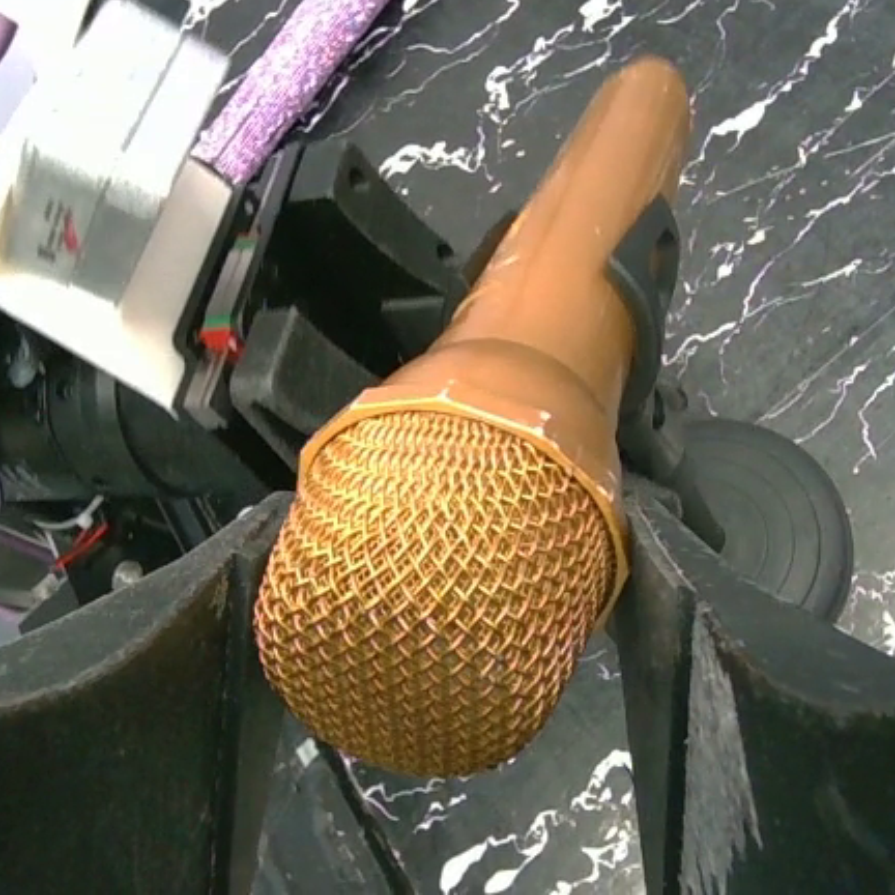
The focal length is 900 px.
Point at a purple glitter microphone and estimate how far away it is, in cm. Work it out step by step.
Location: (340, 13)
Edges: (300, 4), (353, 47)
Apparent span = √((353 − 300)² + (47 − 4)²) = 68 px
Real span ≈ 4.0 cm
Depth = focal length × real span ÷ apparent span = 900 × 4.0 ÷ 68 = 52.9 cm
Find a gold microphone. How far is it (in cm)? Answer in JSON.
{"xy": [446, 572], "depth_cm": 10.7}
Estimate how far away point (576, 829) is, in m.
0.364
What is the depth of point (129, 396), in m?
0.229
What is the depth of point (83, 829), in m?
0.068
